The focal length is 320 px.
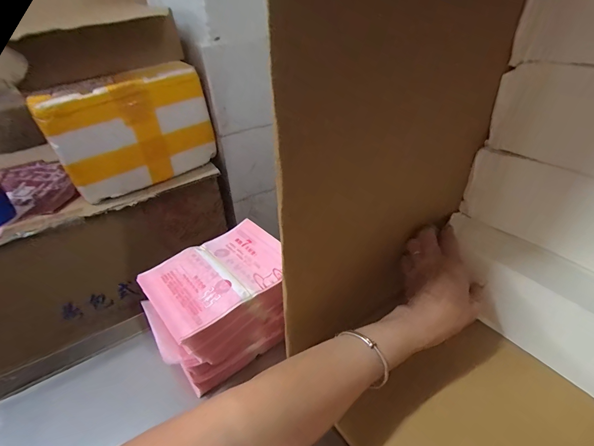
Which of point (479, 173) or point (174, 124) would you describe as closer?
point (479, 173)

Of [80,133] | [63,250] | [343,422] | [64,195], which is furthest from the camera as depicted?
[64,195]

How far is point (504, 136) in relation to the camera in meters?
0.39

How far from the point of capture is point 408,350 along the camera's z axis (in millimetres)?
310

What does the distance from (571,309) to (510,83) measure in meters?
0.26

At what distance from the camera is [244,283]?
1.207ft

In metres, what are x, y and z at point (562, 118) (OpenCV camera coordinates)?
(0.300, -0.117, 0.361)

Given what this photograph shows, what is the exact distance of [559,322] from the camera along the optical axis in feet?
1.18

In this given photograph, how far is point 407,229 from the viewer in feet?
1.46

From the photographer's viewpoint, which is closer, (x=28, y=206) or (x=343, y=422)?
(x=343, y=422)

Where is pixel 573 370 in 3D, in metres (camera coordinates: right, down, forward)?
(0.302, 0.160, 0.348)

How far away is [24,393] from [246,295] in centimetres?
29.0

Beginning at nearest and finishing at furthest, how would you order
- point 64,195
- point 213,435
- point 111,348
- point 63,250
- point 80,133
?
point 213,435 → point 111,348 → point 80,133 → point 63,250 → point 64,195

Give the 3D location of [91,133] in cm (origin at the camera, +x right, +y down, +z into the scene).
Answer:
(-31.4, -13.6, 48.8)

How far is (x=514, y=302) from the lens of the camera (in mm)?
388

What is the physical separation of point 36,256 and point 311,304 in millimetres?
445

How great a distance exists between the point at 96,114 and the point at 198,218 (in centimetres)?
26.5

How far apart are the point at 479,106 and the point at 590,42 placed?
107 millimetres

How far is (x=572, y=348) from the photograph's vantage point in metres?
0.35

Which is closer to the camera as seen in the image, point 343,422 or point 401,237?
point 343,422

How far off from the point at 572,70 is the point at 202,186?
1.858 ft

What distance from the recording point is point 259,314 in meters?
0.38

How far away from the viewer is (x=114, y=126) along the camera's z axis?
51.1 cm
